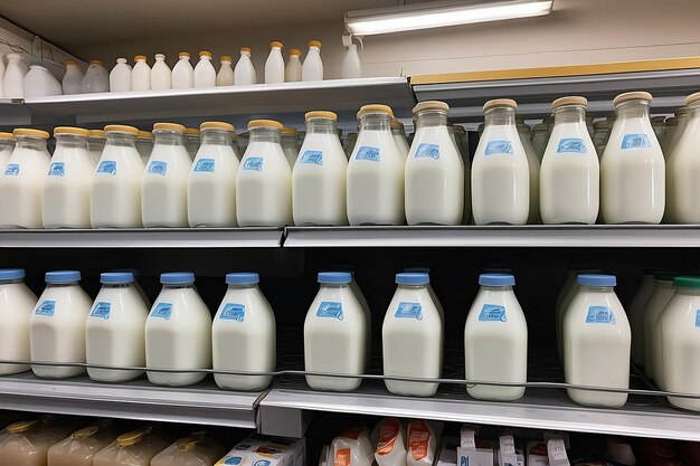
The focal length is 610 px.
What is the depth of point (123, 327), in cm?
116.9
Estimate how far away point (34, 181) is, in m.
1.255
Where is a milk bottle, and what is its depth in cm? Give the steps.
Pixel: (596, 343)
Endpoints: (594, 275), (598, 406)
Span in the image = sqrt((598 - 594)^2 + (406 - 275)^2) = 131 px
True span ≈ 21.8 cm
Depth = focal length * true span / span in the image = 610 * 21.8 / 131 = 101.5 cm
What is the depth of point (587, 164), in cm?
101.5
